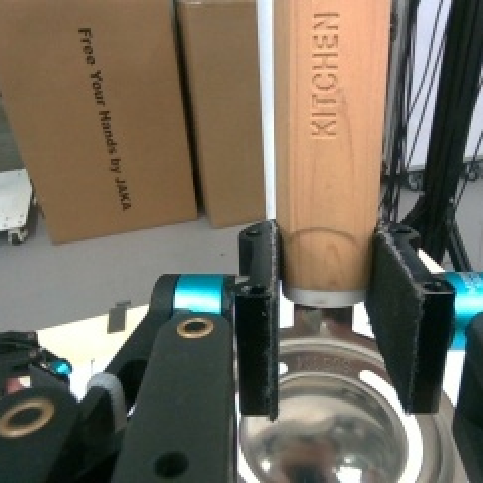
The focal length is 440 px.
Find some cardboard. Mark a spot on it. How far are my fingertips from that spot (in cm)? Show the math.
Where the fingertips would meet: pixel (314, 266), depth ≈ 11.2 cm
Cardboard: pixel (83, 55), depth ≈ 154.2 cm
Ahead = object depth - fingertip depth = 154.2 - 11.2 = 143.0 cm
Right of the fingertips ≈ -70.4 cm
Down from the fingertips ≈ -66.4 cm
Straight-line distance = sqrt(ahead^2 + right^2 + down^2) = sqrt(143.0^2 + (-70.4)^2 + (-66.4)^2) = 172.7 cm
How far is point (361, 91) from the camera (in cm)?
9.2
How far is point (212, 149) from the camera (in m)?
1.762
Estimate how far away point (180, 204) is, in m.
1.962
